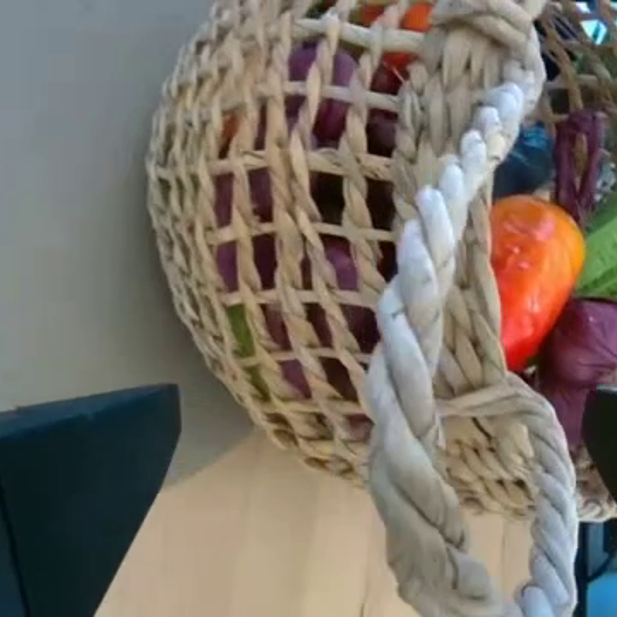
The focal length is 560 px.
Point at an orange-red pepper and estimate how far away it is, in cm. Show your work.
Location: (537, 254)
Edges: (537, 197), (537, 352)
Size in the image = 352 - 197 = 155 px
Physical size: about 7.5 cm
Depth = focal length * physical size / size in the image = 560 * 7.5 / 155 = 27.1 cm
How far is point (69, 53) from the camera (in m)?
0.313
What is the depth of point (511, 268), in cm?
24.2
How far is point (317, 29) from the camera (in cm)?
21.2
